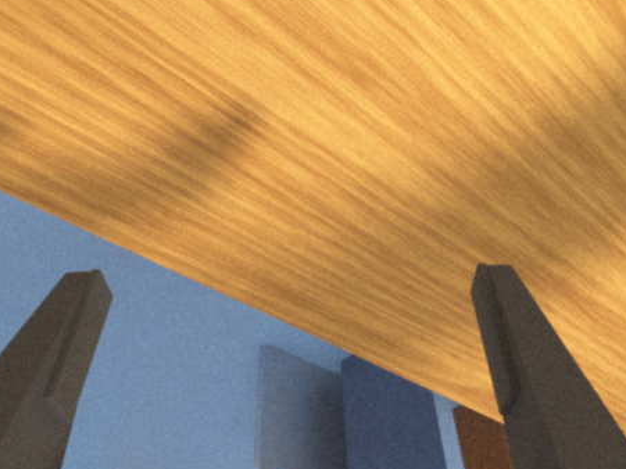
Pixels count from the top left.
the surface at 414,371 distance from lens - 49.4 cm
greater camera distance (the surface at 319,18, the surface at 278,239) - the surface at 278,239
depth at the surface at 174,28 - 25.3 cm
